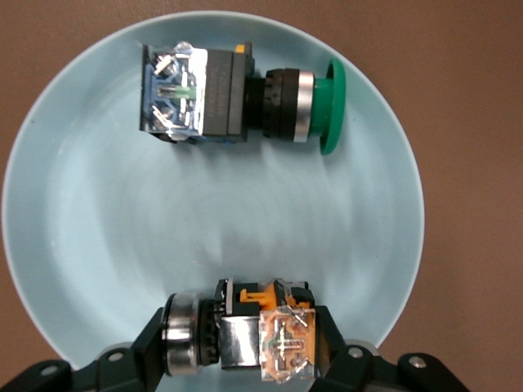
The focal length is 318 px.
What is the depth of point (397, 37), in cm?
14.7
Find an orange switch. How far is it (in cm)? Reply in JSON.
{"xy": [260, 297], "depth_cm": 13.6}
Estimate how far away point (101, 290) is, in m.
0.16
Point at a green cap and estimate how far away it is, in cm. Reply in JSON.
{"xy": [333, 106], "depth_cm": 12.0}
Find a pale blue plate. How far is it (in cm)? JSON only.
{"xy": [98, 246], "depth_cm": 15.6}
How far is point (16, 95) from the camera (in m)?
0.15
